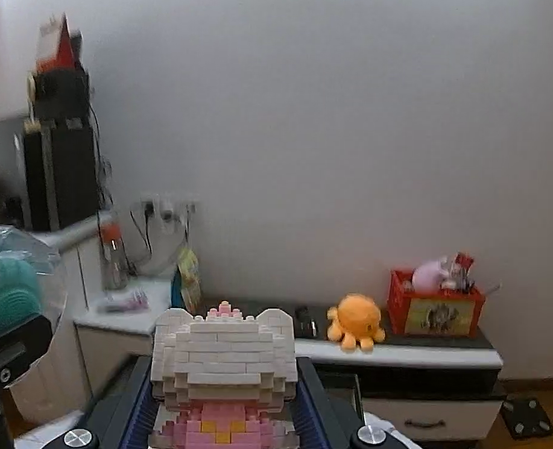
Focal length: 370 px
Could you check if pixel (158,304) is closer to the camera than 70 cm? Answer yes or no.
no
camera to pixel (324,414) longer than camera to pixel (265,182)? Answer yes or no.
no
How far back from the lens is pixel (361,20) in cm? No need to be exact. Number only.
118
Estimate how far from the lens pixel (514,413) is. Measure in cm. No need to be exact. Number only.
122
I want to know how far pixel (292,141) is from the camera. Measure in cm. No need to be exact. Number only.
130
